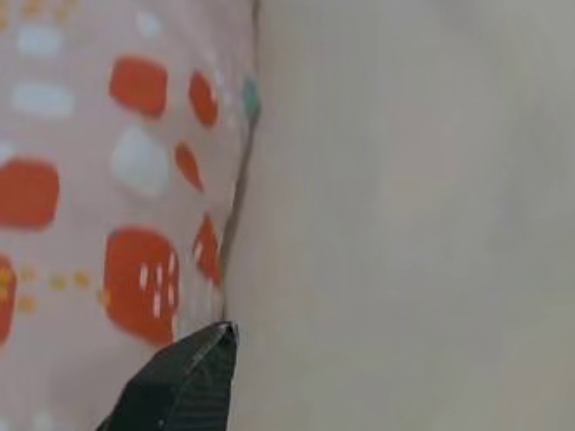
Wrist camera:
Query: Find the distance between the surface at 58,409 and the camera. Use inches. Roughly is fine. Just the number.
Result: 8
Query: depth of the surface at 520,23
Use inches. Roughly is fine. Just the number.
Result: 15
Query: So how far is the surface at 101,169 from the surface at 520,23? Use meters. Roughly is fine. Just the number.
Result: 0.25
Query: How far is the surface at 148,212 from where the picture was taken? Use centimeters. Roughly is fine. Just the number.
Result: 28
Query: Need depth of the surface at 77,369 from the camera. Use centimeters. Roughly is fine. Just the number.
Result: 22
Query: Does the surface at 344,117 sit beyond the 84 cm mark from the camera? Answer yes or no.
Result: no
